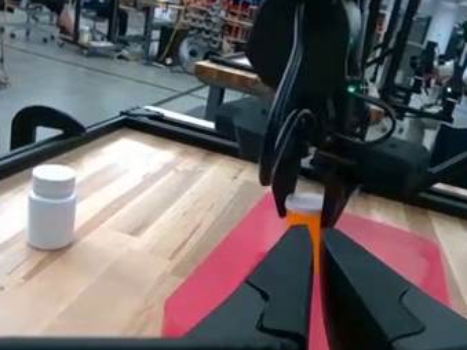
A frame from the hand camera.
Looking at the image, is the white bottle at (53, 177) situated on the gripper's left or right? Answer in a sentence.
Relative to my fingers, the white bottle at (53, 177) is on my left.
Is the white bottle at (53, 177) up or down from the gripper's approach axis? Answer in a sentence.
For pointing at the white bottle at (53, 177), the required vertical shift in the gripper's own frame is down.
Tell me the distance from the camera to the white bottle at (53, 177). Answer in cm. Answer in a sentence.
The scene depth at the white bottle at (53, 177) is 39.2 centimeters.
